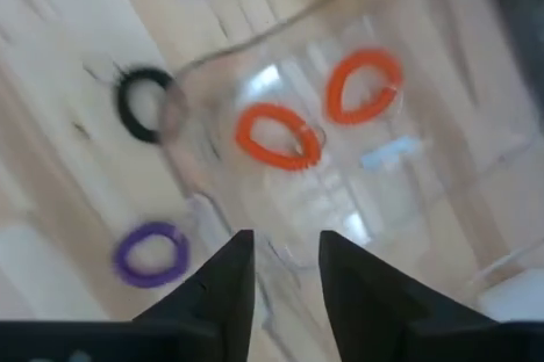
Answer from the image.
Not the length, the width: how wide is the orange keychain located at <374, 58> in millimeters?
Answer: roughly 51mm
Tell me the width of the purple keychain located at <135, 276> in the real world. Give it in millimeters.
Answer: I'd estimate 51mm.
